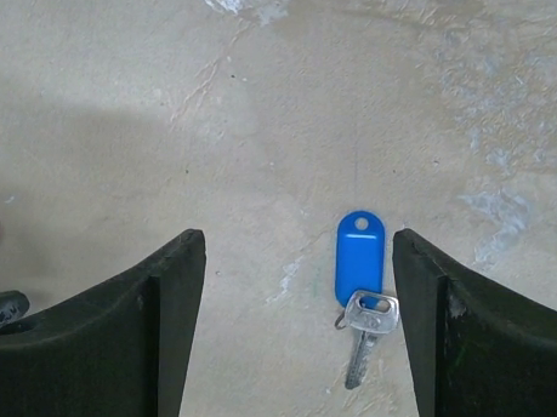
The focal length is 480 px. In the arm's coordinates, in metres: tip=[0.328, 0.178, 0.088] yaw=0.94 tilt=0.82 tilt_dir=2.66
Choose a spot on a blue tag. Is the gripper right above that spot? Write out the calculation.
Blue tag: pixel (359, 232)
Where the gripper would land: (324, 209)
Gap right in the picture ≈ 0.017 m
Gap up in the picture ≈ -0.010 m
Picture right, in the arm's axes = (cos(yaw), sin(yaw)) = (cos(0.94), sin(0.94)) = (0.590, 0.808)
Picture up, in the arm's axes = (-sin(yaw), cos(yaw)) = (-0.808, 0.590)
Move = gap right · picture right + gap up · picture up = 0.017 · (0.590, 0.808) + (-0.010) · (-0.808, 0.590) = (0.018, 0.008) m
Goal = tip + move = (0.328, 0.178) + (0.018, 0.008) = (0.346, 0.186) m
Length of the move = √(0.018² + 0.008²) = 0.01970 m
Lined up (within 0.02 m)? 0.01970 < 0.02, so yes
